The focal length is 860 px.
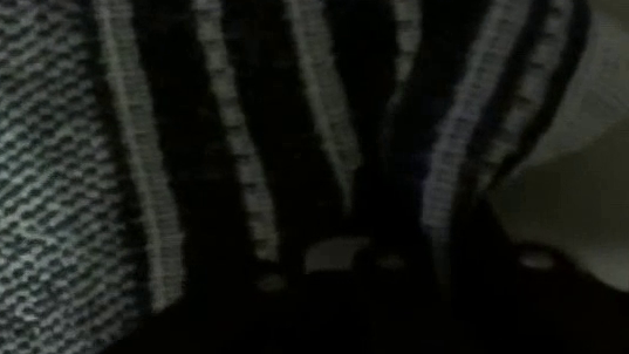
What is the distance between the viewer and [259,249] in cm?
16.8

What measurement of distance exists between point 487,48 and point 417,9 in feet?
0.048

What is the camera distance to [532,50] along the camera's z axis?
5.72 inches

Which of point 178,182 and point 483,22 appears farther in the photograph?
point 178,182

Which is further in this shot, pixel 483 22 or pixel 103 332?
pixel 103 332

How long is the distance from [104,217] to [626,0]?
0.110 meters

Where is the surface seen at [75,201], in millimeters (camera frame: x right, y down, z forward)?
(-49, 5, 174)

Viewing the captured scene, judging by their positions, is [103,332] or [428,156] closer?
[428,156]

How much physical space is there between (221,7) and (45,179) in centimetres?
5.2

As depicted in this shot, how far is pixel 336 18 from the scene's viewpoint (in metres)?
0.155

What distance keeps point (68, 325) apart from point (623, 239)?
0.114m

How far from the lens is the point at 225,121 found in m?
0.163

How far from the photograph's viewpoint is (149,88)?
16.7cm

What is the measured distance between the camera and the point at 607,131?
16.9 cm

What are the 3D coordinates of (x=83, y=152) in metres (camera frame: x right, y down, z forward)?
(-0.047, -0.005, 0.172)

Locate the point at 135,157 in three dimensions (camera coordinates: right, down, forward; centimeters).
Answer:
(-3.6, -0.4, 17.0)

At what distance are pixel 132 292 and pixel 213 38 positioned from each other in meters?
0.056

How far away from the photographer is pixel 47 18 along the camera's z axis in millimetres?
169

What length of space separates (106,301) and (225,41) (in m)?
0.061

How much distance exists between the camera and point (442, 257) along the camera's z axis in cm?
15.0

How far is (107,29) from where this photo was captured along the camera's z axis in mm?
166
